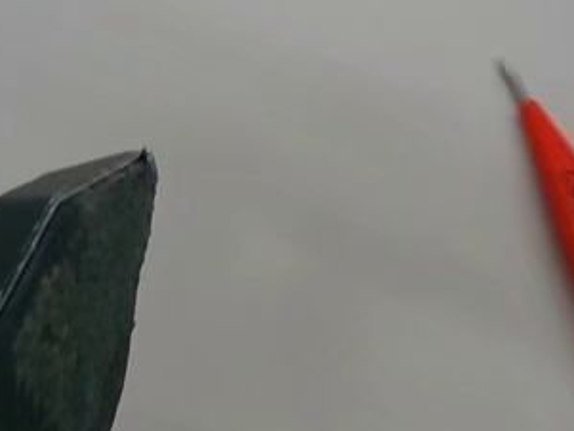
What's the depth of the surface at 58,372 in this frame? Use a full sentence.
The z-distance from the camera to the surface at 58,372 is 6.9 centimetres.
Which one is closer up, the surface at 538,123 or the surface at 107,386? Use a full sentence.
Of the two, the surface at 538,123 and the surface at 107,386, the one nearest the camera is the surface at 107,386.
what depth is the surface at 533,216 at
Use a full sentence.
The estimated depth of the surface at 533,216 from the camera is 19.9 centimetres.
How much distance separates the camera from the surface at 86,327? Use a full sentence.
From the viewpoint of this photo, the surface at 86,327 is 7.6 centimetres away.
